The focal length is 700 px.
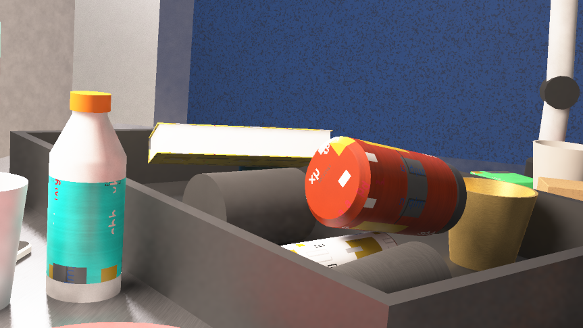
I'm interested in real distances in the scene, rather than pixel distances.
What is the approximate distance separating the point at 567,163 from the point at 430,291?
0.64 meters

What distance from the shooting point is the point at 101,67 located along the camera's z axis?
2.62 m

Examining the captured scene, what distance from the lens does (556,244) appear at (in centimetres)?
72.0

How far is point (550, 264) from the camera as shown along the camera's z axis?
0.48 m

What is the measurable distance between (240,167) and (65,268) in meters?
0.35

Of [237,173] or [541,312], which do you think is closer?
[541,312]

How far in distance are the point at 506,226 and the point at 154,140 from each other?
14.86 inches

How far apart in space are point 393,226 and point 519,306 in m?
0.13

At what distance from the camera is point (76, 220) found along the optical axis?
0.52 m

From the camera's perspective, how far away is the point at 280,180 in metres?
0.68

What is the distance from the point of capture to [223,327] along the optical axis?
501 mm

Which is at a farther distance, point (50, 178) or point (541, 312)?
point (50, 178)

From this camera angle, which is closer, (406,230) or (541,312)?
(541,312)

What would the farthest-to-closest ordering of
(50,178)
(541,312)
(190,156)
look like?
(190,156) → (50,178) → (541,312)

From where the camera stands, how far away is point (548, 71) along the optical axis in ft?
4.02

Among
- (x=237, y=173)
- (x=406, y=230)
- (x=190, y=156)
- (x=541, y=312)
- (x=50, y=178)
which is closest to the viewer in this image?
(x=541, y=312)

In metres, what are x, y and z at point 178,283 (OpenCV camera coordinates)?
(-0.087, 0.093, 0.545)

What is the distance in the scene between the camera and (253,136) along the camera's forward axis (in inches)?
28.80

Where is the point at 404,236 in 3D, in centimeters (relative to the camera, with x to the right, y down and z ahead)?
(12.8, 8.1, 79.2)

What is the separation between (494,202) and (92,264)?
368 millimetres

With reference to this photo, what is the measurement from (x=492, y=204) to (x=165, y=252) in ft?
1.02

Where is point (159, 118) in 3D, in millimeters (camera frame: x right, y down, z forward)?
(-506, -173, 2690)

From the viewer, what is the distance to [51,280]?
538 mm
